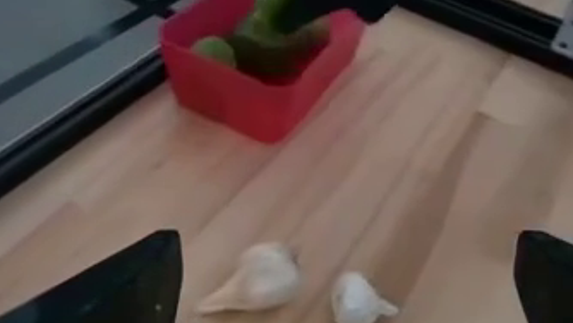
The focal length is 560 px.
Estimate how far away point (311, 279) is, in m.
0.378
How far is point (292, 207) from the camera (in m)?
0.418
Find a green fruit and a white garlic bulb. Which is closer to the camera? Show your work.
Green fruit: pixel (211, 47), depth ≈ 45.0 cm
White garlic bulb: pixel (361, 304), depth ≈ 33.9 cm
Depths: 33.9 < 45.0
Answer: white garlic bulb
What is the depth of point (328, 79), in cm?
50.5
